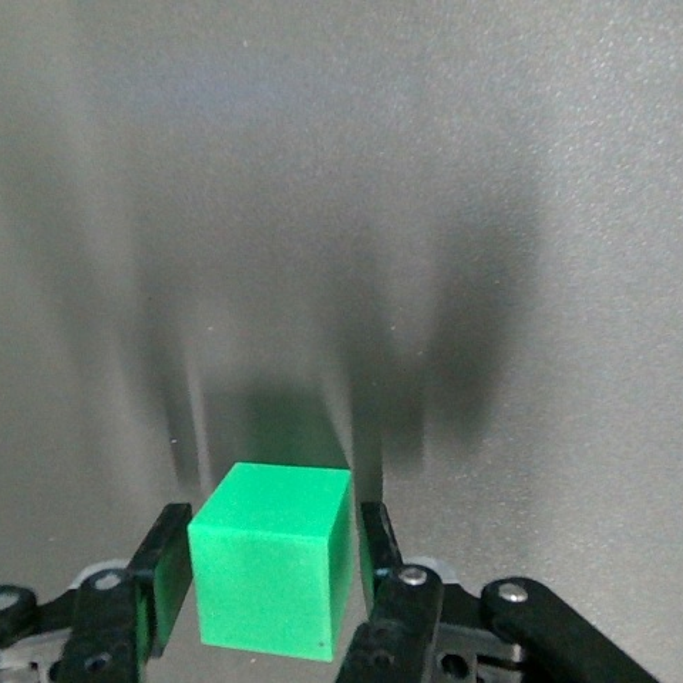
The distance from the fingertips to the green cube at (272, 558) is 0.038 metres.
